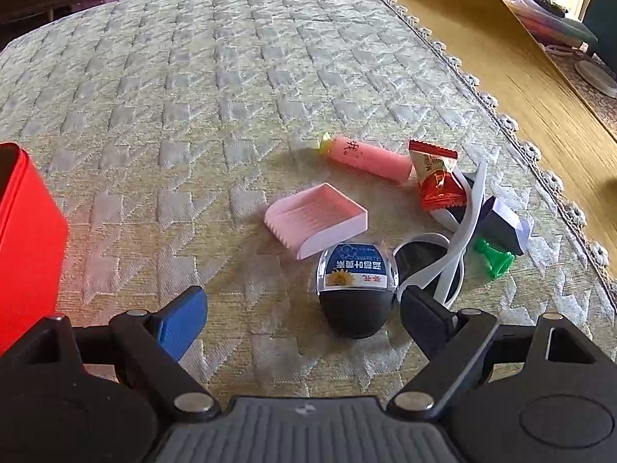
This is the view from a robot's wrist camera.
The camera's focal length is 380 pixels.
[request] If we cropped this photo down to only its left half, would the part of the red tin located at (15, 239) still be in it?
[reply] yes
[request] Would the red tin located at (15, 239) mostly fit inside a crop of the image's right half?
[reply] no
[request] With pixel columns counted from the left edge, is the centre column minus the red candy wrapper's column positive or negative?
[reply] negative
